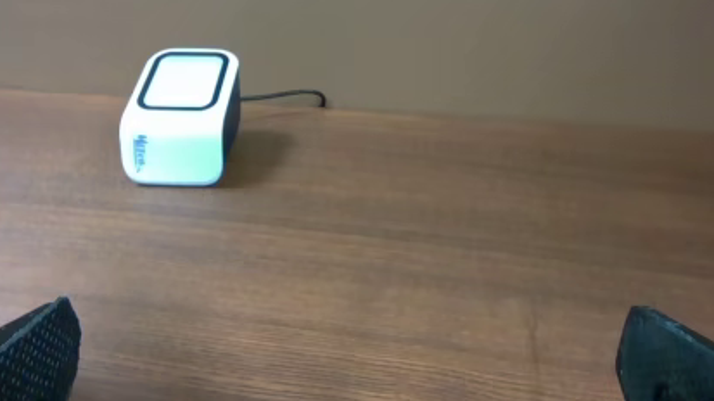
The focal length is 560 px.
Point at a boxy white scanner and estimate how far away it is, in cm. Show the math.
Position in the image: (178, 121)
Endpoints: (121, 117), (239, 117)
Size in the image = 239 - 121 = 118 px
Real size ≈ 10.1 cm
Depth = focal length * real size / size in the image = 560 * 10.1 / 118 = 47.9 cm
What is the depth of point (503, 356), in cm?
32.9
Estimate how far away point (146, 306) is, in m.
0.362
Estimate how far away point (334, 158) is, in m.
0.547
